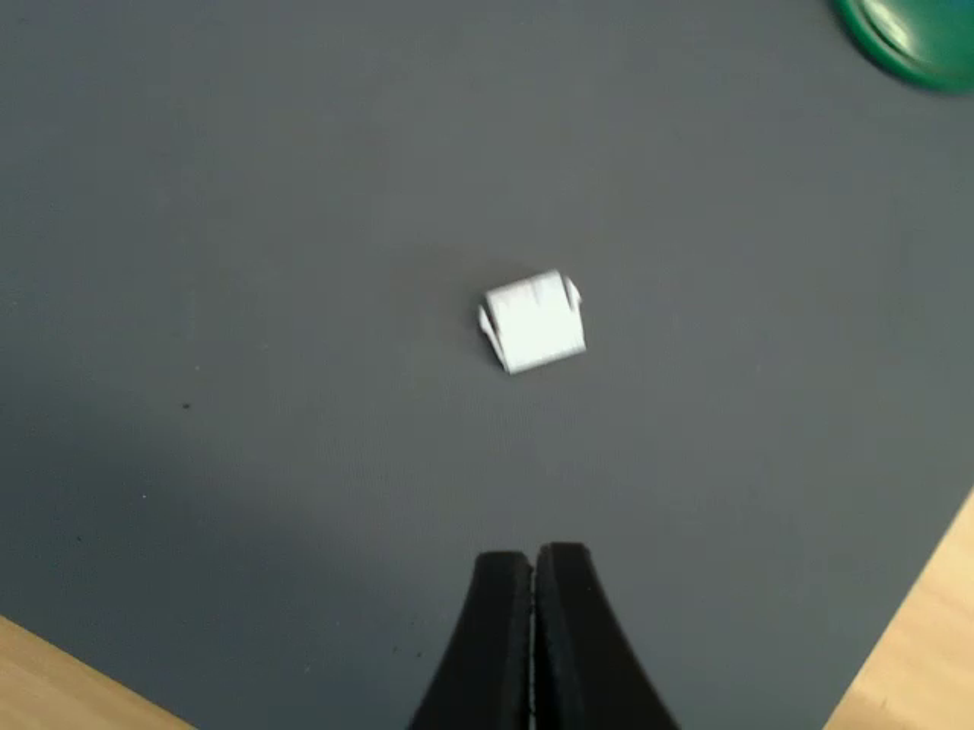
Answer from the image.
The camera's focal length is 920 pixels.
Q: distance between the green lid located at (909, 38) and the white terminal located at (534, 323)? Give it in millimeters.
Around 154 millimeters
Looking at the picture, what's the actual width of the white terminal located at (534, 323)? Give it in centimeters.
Around 3 centimeters
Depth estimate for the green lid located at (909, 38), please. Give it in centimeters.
Around 30 centimeters
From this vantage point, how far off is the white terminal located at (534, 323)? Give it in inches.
Around 11 inches
